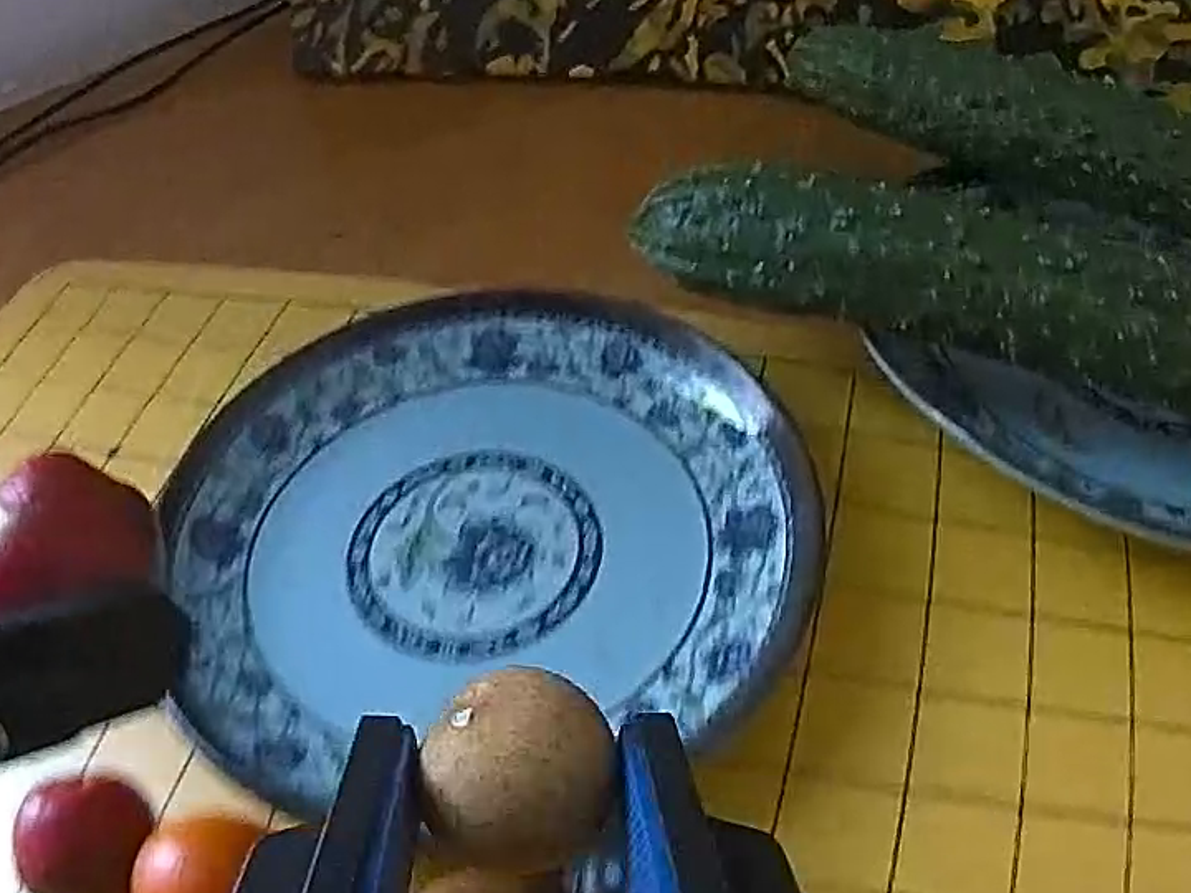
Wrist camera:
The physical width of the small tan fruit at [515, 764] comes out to 2.2 cm.
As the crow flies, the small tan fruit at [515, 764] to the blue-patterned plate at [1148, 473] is 17.7 cm.
